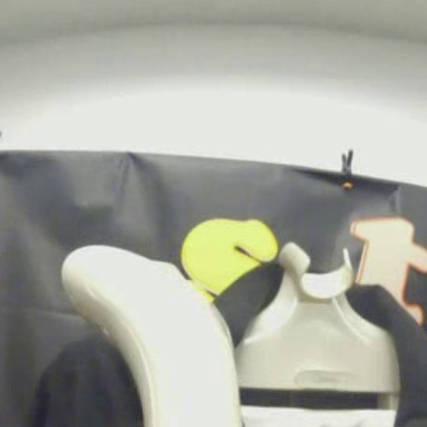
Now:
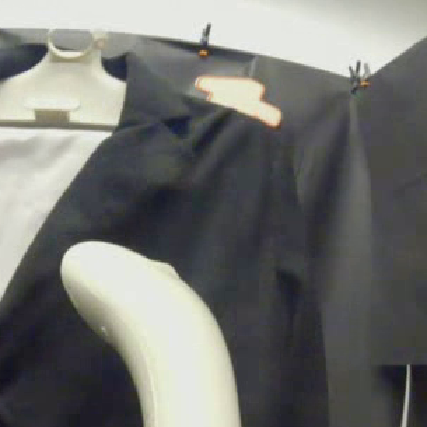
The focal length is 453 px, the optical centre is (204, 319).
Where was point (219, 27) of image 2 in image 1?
[358, 152]
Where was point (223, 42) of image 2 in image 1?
[365, 171]
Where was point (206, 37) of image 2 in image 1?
[348, 165]
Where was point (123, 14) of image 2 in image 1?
[258, 137]
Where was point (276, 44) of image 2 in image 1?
[412, 167]
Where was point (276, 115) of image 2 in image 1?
out of view
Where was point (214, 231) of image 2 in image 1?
out of view
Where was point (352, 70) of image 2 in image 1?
out of view
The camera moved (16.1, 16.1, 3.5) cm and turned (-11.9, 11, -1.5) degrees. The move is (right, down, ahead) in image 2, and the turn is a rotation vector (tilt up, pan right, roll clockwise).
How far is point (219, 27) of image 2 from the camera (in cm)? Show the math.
Match in image 1: (358, 152)
Lens distortion: too large to triangulate
Depth by eye ≈ 86.9 cm
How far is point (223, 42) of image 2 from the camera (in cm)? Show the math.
Match in image 1: (365, 171)
Lens distortion: too large to triangulate
Depth by eye ≈ 86.2 cm
